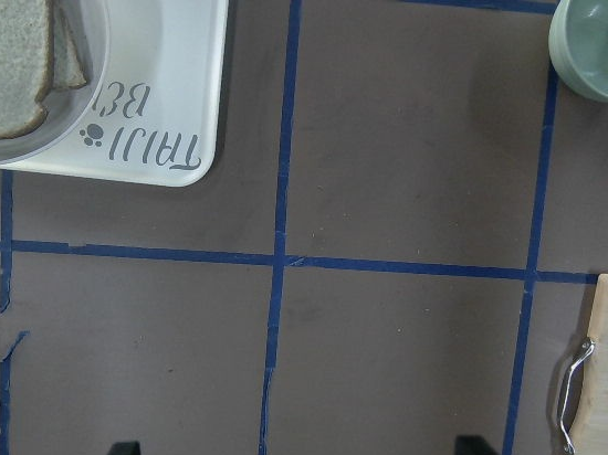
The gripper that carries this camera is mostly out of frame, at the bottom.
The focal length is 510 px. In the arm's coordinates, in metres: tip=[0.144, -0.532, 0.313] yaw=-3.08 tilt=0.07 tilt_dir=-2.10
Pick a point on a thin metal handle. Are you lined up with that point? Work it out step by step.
Thin metal handle: at (587, 348)
Spot straight below the gripper: (257, 309)
Gap right in the picture ≈ 0.311 m
Gap up in the picture ≈ -0.043 m
Picture right, in the arm's axes = (cos(yaw), sin(yaw)) = (cos(-3.08), sin(-3.08)) = (-0.998, -0.062)
Picture up, in the arm's axes = (-sin(yaw), cos(yaw)) = (0.062, -0.998)
Move = gap right × picture right + gap up × picture up = 0.311 × (-0.998, -0.062) + (-0.043) × (0.062, -0.998) = (-0.313, 0.024) m
Goal = tip + move = (0.144, -0.532) + (-0.313, 0.024) = (-0.169, -0.508) m
Distance to move = √((-0.313)² + 0.024²) = 0.314 m
Lined up (within 0.02 m)? 0.314 ≥ 0.02, so no
